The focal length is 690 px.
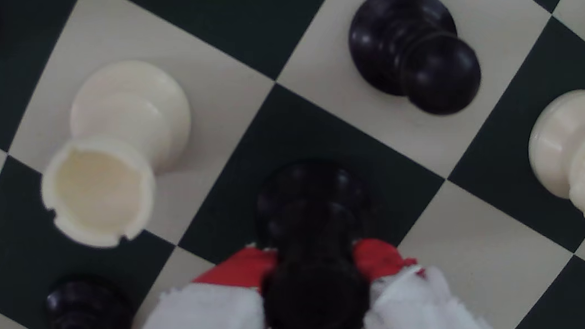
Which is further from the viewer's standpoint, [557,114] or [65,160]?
[557,114]

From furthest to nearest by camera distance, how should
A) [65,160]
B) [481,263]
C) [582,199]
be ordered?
[481,263] > [582,199] > [65,160]

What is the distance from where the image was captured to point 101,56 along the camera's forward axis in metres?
0.113

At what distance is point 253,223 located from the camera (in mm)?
127

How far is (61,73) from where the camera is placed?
114mm

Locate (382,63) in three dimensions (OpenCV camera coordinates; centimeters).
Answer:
(1.5, -1.6, 11.0)

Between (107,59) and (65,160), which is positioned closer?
(65,160)

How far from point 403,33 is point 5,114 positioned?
72 millimetres

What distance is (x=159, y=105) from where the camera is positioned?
0.356 ft

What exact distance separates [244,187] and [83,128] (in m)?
0.032

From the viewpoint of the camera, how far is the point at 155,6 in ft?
0.364

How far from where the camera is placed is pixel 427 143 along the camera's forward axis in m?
0.123

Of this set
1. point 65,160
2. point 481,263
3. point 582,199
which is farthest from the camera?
point 481,263

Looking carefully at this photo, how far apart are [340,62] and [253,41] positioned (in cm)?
1.5

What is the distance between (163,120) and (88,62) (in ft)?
0.066

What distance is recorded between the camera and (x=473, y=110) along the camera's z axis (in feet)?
0.397

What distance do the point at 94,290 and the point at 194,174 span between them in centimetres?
3.1

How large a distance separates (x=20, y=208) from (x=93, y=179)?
0.142 feet

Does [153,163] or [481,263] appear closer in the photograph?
[153,163]

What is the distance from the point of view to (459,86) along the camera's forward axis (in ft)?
0.293

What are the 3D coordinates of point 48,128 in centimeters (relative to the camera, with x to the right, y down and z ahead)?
(-4.4, -0.6, 11.8)

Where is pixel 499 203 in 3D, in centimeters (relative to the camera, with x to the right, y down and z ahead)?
(4.0, 0.8, 12.9)

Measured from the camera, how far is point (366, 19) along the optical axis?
0.111m
